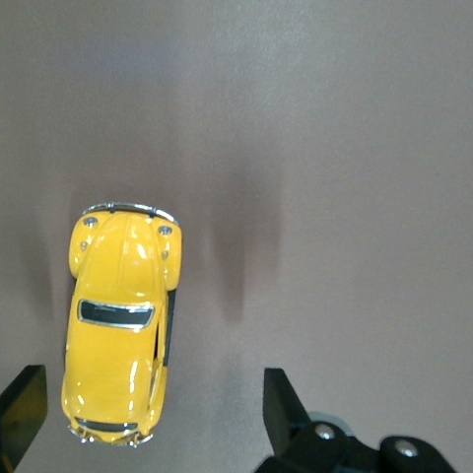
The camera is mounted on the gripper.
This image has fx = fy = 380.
To point right at the car located at (120, 334), the image-frame shift for the gripper is up.
To center on the car located at (120, 334), the arm must translate left.
